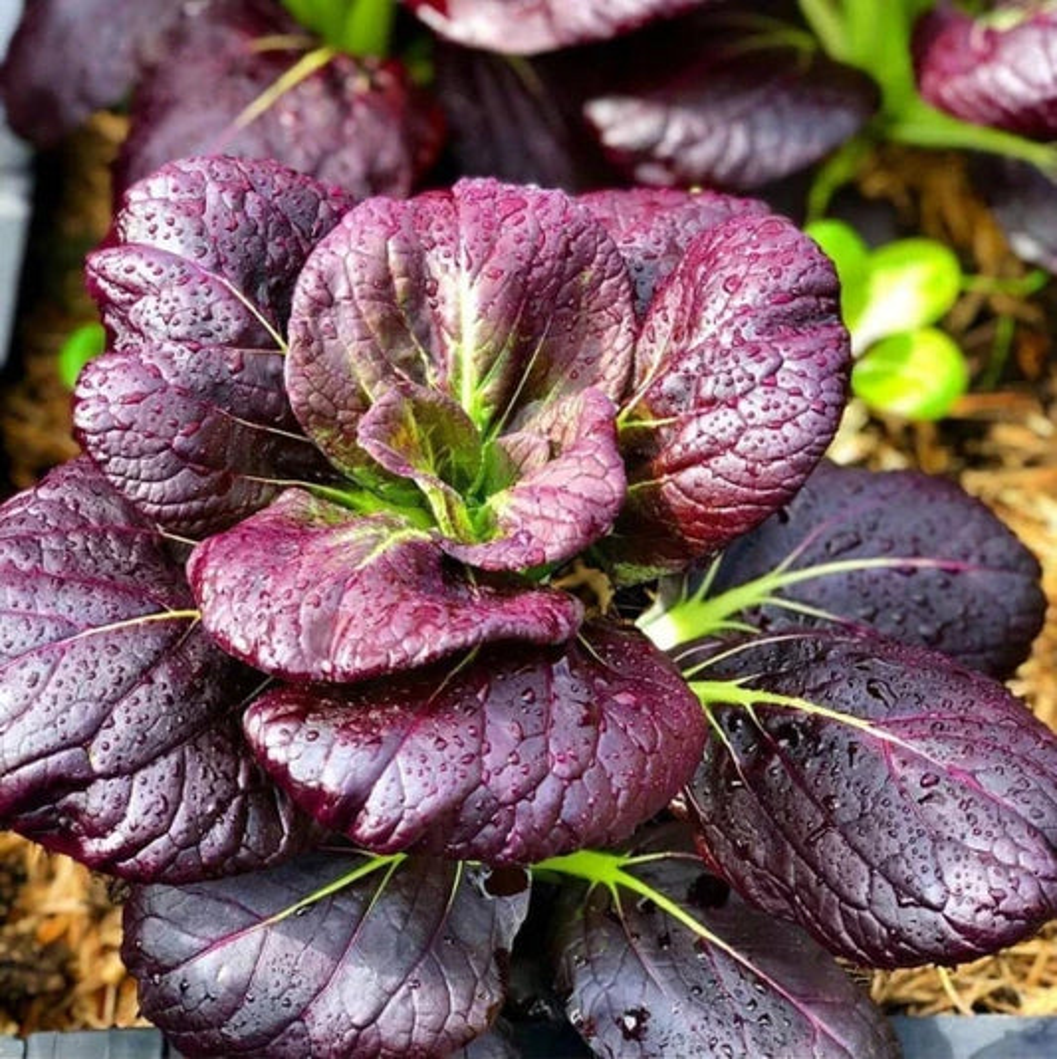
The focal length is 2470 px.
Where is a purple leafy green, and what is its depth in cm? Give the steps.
Pixel: (488, 748)
Endpoints: (270, 768), (703, 732)
Apparent size = √((703 - 270)² + (768 - 732)²) = 434 px
Real size ≈ 7.2 cm
Depth = focal length · real size / apparent size = 2470 · 7.2 / 434 = 41.0 cm
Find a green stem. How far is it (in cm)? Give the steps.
Pixel: (754, 595)
Endpoints: (639, 627), (948, 564)
Apparent size = √((948 - 639)² + (627 - 564)²) = 315 px
Real size ≈ 6.4 cm
Depth = focal length · real size / apparent size = 2470 · 6.4 / 315 = 50.2 cm
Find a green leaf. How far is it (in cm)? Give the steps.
Pixel: (913, 373)
Endpoints: (851, 381), (968, 369)
Apparent size = √((968 - 851)² + (381 - 369)²) = 118 px
Real size ≈ 3.0 cm
Depth = focal length · real size / apparent size = 2470 · 3.0 / 118 = 62.8 cm
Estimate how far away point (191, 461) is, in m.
0.437
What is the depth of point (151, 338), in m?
0.441
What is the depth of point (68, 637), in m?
0.429
